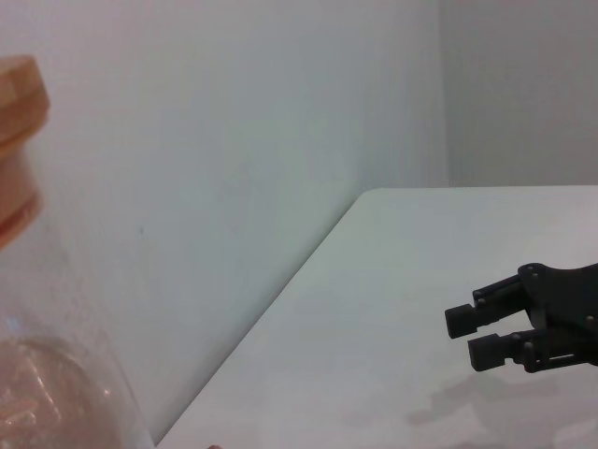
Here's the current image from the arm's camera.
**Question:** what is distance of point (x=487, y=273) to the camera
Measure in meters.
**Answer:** Approx. 0.579 meters.

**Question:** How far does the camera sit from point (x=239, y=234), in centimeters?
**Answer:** Approx. 54.5 centimeters.

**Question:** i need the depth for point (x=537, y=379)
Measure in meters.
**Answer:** Approx. 0.440 meters.

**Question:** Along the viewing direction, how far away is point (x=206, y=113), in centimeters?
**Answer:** Approx. 49.2 centimeters.

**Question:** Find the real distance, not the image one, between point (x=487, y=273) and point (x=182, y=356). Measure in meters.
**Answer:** Approx. 0.312 meters.

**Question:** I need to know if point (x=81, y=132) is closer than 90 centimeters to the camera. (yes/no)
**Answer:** Yes.

